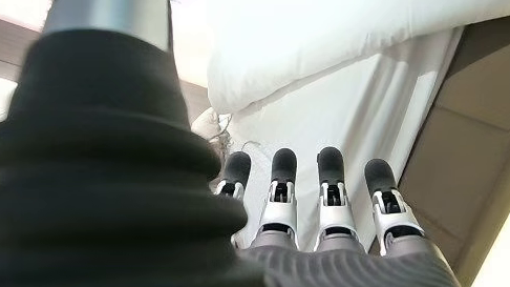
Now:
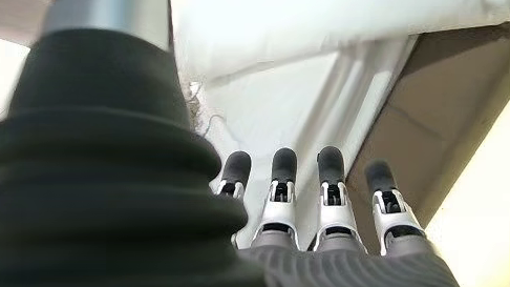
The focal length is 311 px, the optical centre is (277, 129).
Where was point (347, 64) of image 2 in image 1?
[390, 66]
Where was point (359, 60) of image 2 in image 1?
[402, 60]
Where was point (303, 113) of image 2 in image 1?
[346, 119]
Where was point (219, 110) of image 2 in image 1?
[252, 136]
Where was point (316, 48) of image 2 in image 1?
[355, 53]
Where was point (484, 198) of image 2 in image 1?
out of view
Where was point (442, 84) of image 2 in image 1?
[495, 77]
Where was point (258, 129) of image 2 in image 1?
[296, 146]
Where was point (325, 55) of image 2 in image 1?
[366, 57]
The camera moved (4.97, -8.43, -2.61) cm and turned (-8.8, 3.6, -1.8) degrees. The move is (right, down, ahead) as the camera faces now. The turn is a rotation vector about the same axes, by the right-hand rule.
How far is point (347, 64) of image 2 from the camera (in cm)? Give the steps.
Same point in image 1: (390, 66)
Lens distortion: small
With the camera's turn undone = (390, 66) rotated by (8.8, -3.6, 1.8) degrees = (375, 20)
Parallax in y = 20 - 64 = -44 px
Pixels from centre = 20 - 129 = -109 px
Depth = (focal length · move down - pixels from centre · move ahead) / parallax = (311 · (-8.43) - (-109) · (-2.61)) / (-44) = (-2621.73 - 284.49) / (-44) = -2906.22 / (-44) = 66.1 cm
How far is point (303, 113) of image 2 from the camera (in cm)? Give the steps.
Same point in image 1: (346, 119)
Lens distortion: small
With the camera's turn undone = (346, 119) rotated by (8.8, -3.6, 1.8) degrees = (328, 73)
Parallax in y = 73 - 113 = -40 px
Pixels from centre = 73 - 129 = -56 px
Depth = (focal length · move down - pixels from centre · move ahead) / parallax = (311 · (-8.43) - (-56) · (-2.61)) / (-40) = (-2621.73 - 146.16) / (-40) = -2767.89 / (-40) = 69.2 cm
